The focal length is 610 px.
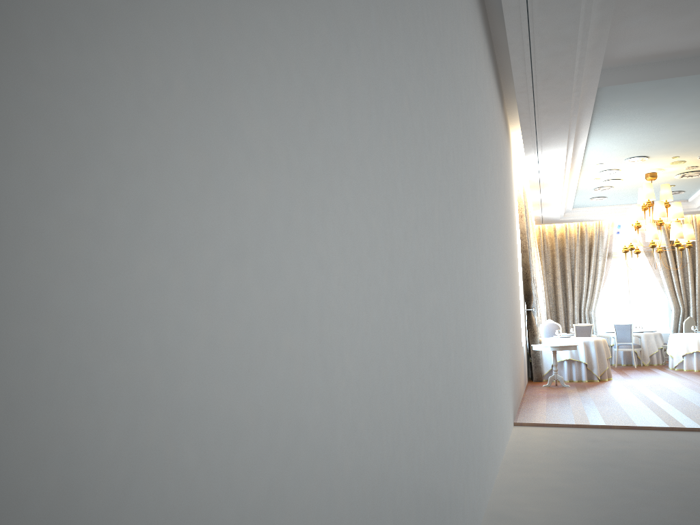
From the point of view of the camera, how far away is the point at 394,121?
2100 millimetres

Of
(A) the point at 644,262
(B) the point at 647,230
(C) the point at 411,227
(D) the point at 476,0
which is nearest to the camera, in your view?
(C) the point at 411,227

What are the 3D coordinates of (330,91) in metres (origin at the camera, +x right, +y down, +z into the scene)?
(-0.05, -0.41, 1.46)

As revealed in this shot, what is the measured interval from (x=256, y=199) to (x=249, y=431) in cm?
39

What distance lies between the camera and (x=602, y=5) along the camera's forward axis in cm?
591

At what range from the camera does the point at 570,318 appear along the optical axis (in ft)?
57.9

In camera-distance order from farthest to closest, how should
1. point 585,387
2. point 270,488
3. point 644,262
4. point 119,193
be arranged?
point 644,262 > point 585,387 > point 270,488 > point 119,193

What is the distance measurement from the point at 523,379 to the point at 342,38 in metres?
9.86

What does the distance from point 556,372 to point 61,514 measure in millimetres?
11517

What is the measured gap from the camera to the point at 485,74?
598cm

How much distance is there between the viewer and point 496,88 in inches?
295

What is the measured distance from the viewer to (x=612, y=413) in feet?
25.9

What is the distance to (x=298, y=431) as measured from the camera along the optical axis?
3.86ft

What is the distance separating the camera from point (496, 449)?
5.07m

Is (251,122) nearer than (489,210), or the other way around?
(251,122)

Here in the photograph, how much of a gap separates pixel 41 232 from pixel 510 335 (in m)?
7.41

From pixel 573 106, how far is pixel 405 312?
7.17 metres

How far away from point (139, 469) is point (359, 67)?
1307 mm

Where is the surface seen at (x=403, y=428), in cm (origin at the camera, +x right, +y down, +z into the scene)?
(18, 55, 200)

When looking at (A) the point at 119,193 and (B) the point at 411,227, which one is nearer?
(A) the point at 119,193

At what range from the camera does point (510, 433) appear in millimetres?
6800

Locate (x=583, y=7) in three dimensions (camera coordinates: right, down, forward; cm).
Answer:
(217, -237, 563)
